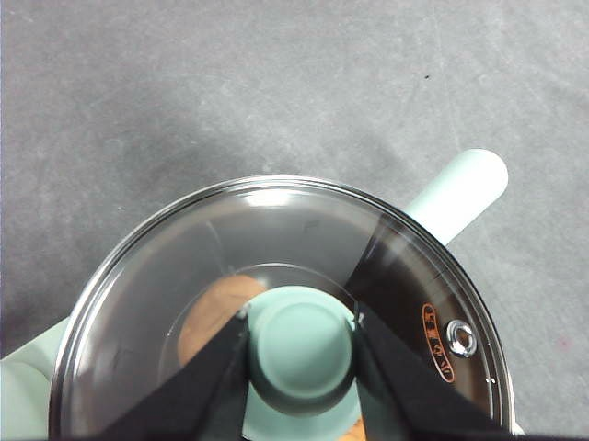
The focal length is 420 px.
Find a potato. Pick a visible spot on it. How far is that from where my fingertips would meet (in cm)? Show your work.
Where the fingertips would meet: pixel (304, 321), depth ≈ 12.3 cm
Potato: pixel (216, 308), depth ≈ 17.3 cm
Ahead = object depth - fingertip depth = 17.3 - 12.3 = 5.0 cm
Right of the fingertips ≈ -3.6 cm
Down from the fingertips ≈ 0.7 cm
Straight-line distance = sqrt(ahead^2 + right^2 + down^2) = sqrt(5.0^2 + (-3.6)^2 + 0.7^2) = 6.2 cm
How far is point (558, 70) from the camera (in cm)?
42.9
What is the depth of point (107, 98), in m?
0.352
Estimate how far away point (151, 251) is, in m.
0.160
